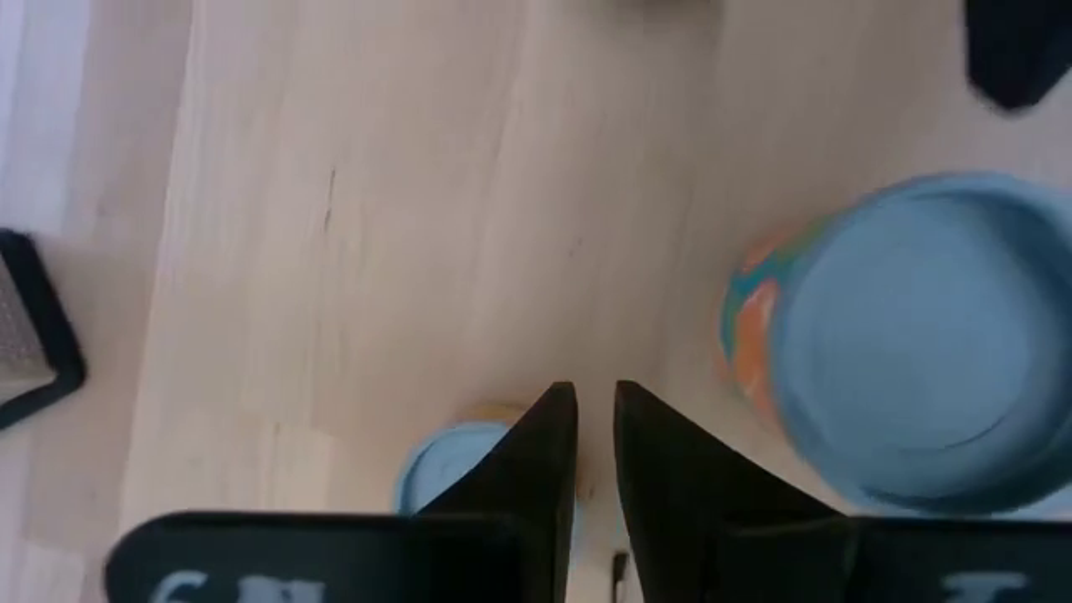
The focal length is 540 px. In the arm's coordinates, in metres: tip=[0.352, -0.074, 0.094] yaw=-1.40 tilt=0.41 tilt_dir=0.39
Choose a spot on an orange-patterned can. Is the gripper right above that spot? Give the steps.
Orange-patterned can: at (913, 369)
Going straight down, the gripper lands at: (592, 369)
Offset right in the image ≈ 0.062 m
Offset up in the image ≈ 0.007 m
Image right, in the arm's axes = (cos(yaw), sin(yaw)) = (cos(-1.40), sin(-1.40)) = (0.170, -0.985)
Image up, in the arm's axes = (-sin(yaw), cos(yaw)) = (0.985, 0.170)
Move = offset right × image right + offset up × image up = 0.062 × (0.170, -0.985) + 0.007 × (0.985, 0.170) = (0.017, -0.060) m
New position = tip + move = (0.352, -0.074) + (0.017, -0.060) = (0.369, -0.134) m
Length of the move = √(0.017² + (-0.060)²) = 0.062 m
Lined up (within 0.02 m)? 0.062 ≥ 0.02, so no
